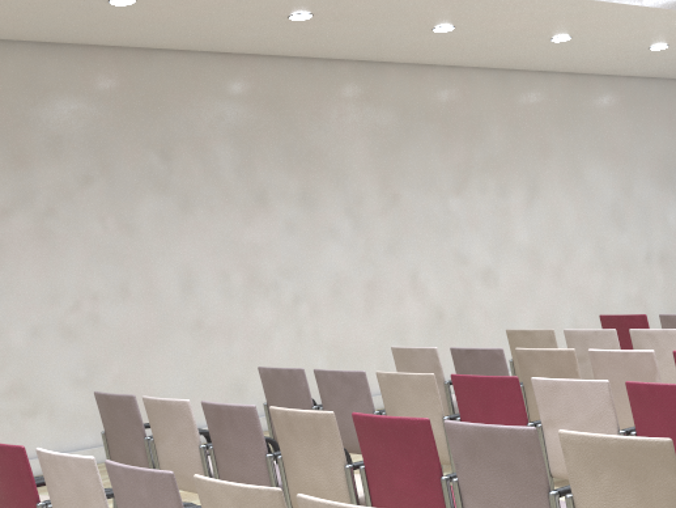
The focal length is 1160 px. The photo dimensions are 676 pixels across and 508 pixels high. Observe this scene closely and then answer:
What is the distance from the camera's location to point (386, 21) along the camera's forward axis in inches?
389

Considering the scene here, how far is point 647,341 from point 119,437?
3.81 meters

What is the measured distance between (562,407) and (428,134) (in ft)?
23.0

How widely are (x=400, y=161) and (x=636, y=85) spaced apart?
4.42 m

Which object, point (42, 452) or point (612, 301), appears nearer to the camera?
point (42, 452)

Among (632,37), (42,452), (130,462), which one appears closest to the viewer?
(42,452)

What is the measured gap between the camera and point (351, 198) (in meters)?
11.7

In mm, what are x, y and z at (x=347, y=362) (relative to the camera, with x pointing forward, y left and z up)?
(11498, -85, -1064)

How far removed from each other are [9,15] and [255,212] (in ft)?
10.8

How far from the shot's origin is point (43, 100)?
938 centimetres

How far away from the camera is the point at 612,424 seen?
559 centimetres

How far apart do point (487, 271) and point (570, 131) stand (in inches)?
90.8

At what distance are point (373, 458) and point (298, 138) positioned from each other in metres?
6.56

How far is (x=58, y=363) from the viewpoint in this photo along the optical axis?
30.7 ft

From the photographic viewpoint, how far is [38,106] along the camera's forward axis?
935 cm

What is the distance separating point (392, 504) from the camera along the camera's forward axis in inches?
196

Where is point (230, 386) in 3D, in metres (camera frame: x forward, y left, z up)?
(10.52, 0.98, -1.21)

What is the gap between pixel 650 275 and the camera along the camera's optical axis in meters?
15.0

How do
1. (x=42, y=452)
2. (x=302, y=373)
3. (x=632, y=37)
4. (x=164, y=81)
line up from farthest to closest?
(x=632, y=37) → (x=164, y=81) → (x=302, y=373) → (x=42, y=452)

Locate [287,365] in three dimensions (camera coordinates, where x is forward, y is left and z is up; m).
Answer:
(10.98, 0.49, -1.06)

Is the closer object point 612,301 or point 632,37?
point 632,37

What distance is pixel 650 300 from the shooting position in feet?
49.3

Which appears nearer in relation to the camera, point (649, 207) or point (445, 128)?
point (445, 128)
